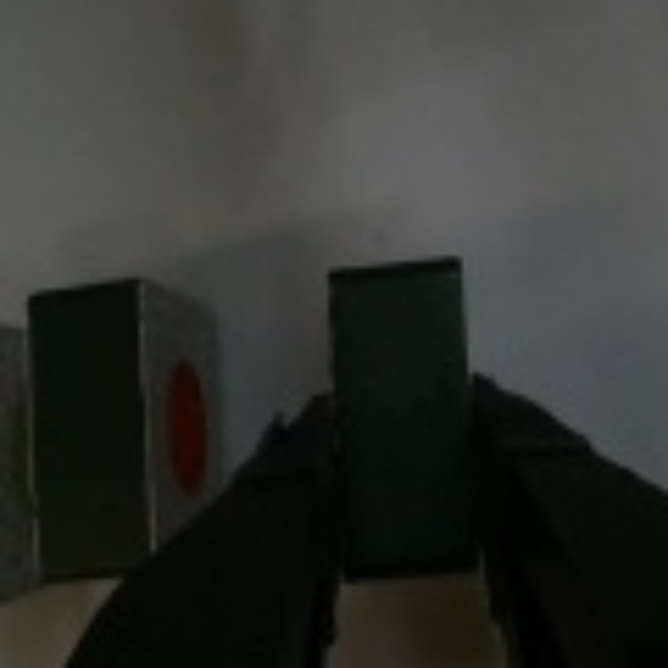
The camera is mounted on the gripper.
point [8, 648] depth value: 7.6 inches.
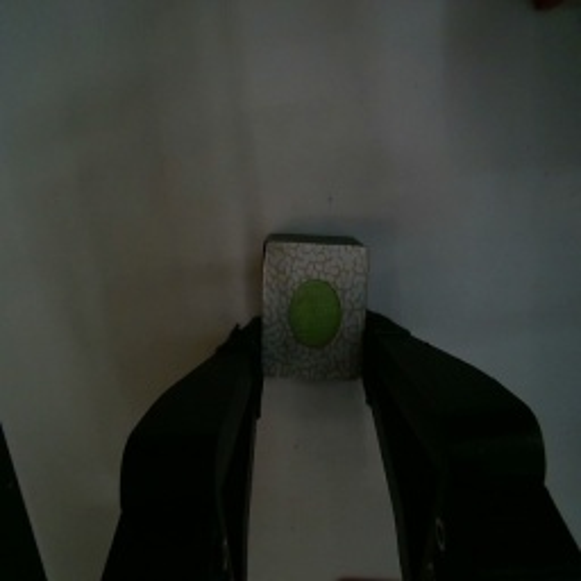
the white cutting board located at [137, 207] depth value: 5.7 inches.
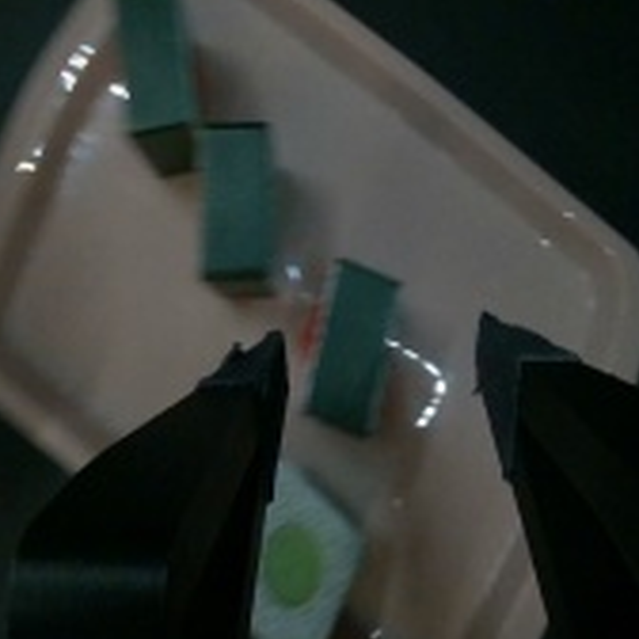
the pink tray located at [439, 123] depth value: 9.3 inches.
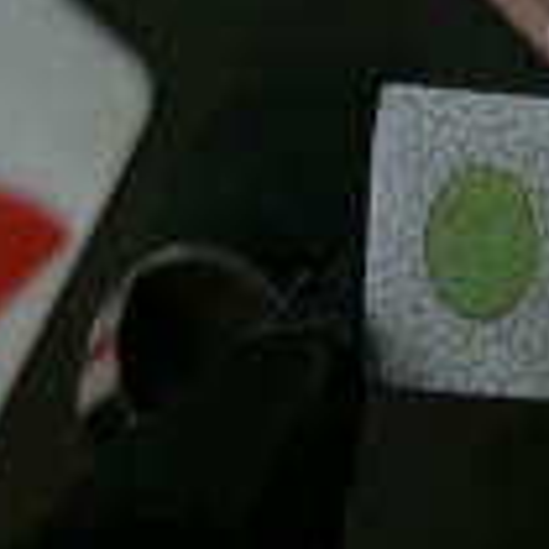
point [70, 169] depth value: 9.5 inches.
